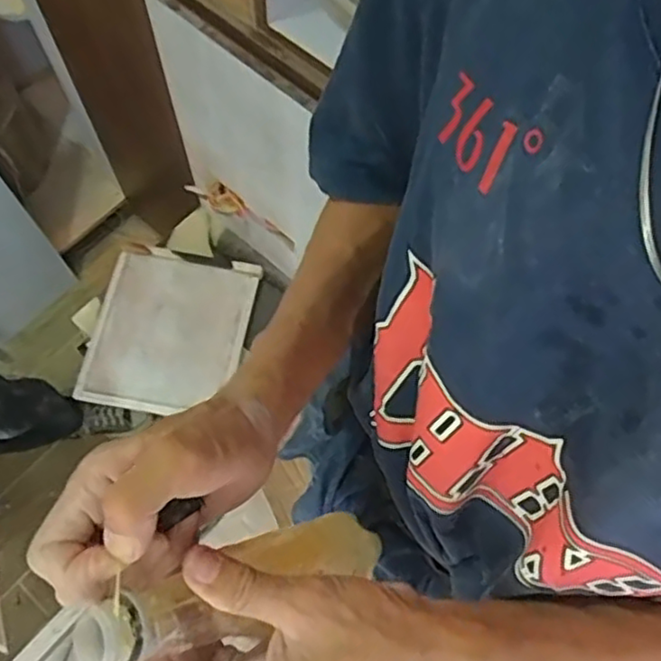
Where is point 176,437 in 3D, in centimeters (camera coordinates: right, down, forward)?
(-6.8, 4.7, 29.1)

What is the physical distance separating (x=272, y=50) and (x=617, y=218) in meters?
0.762

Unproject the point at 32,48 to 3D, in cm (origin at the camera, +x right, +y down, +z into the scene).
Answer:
(-74.8, -70.8, 165.7)

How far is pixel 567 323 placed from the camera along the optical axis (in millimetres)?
238

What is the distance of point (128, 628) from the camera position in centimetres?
27.2

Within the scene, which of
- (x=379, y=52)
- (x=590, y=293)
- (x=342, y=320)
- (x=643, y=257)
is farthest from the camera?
(x=342, y=320)

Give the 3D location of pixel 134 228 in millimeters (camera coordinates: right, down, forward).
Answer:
(-575, -301, 1942)

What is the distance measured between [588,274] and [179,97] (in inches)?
39.31

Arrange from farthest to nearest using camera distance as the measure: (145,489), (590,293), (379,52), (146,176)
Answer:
(146,176), (379,52), (145,489), (590,293)

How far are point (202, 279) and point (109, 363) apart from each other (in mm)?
239

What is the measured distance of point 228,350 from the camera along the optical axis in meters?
1.280

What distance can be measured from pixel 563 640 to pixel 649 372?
164mm

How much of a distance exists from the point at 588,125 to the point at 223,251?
119.2 centimetres

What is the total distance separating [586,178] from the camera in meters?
0.207

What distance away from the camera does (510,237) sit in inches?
9.32

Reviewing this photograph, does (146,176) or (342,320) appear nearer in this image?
(342,320)

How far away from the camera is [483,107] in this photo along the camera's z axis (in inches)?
9.39

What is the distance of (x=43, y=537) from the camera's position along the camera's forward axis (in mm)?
285

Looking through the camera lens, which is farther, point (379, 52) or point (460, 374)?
point (379, 52)

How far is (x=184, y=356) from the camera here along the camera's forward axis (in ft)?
4.171

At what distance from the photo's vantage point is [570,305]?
0.232m

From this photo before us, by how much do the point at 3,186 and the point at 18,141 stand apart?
0.457 ft

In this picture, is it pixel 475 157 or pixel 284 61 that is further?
pixel 284 61
